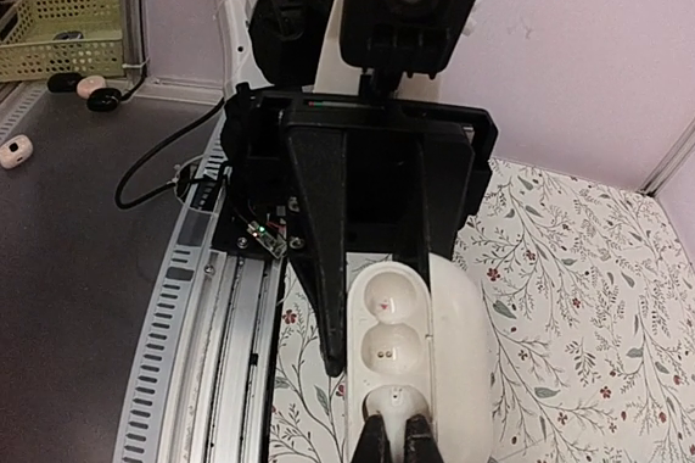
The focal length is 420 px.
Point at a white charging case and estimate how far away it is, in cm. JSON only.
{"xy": [418, 360], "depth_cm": 10.2}
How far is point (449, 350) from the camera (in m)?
0.097
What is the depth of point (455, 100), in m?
0.656
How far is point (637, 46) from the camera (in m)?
0.568
